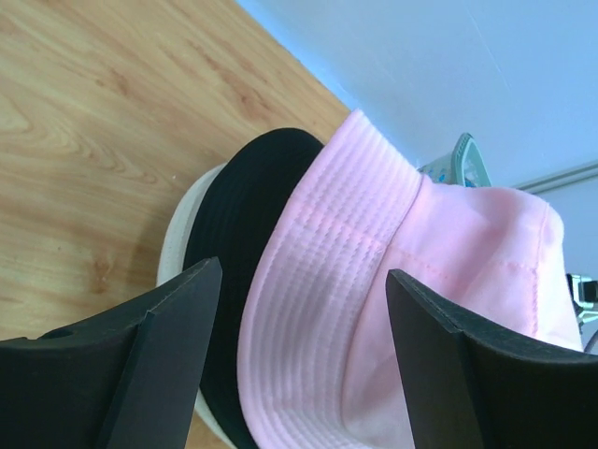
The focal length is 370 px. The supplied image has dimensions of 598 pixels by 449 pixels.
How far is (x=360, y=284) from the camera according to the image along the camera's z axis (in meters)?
0.187

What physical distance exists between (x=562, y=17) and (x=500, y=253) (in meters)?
0.558

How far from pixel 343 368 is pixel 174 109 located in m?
0.312

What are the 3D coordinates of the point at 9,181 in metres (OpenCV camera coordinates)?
(-0.208, -0.032, 0.254)

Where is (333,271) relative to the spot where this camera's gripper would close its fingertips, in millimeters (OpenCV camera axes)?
(15, 4, 37)

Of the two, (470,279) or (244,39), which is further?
(244,39)

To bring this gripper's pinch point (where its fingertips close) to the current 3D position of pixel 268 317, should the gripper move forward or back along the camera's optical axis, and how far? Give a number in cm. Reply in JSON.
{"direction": "forward", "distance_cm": 4.4}

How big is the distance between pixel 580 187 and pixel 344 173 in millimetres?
881

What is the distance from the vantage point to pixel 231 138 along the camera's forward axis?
1.409 feet

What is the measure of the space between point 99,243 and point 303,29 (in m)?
0.459

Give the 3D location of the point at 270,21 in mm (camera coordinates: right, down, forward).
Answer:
(-52, -314, 554)

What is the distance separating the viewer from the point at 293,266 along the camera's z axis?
18.6 cm

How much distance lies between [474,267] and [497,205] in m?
0.043

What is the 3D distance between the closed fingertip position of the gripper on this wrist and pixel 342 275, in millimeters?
43

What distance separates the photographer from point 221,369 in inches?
8.25

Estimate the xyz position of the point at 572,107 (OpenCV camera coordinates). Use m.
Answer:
(0.504, -0.227, 0.679)

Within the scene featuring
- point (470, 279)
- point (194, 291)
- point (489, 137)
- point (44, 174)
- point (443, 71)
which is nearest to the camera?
point (194, 291)

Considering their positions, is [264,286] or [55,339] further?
[264,286]

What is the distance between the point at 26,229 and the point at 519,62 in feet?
2.330

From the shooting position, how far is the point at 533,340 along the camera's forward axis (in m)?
0.081

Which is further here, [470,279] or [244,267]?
[244,267]

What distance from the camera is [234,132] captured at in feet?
1.432

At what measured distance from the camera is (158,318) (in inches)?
3.50

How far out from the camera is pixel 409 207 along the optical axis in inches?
7.95

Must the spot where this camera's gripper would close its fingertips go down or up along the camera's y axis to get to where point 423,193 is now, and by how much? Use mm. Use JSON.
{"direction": "up", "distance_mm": 38}

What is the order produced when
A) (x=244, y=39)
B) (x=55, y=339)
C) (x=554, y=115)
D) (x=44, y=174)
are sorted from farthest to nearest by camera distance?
(x=554, y=115) > (x=244, y=39) > (x=44, y=174) > (x=55, y=339)

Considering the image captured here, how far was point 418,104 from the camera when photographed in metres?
0.696
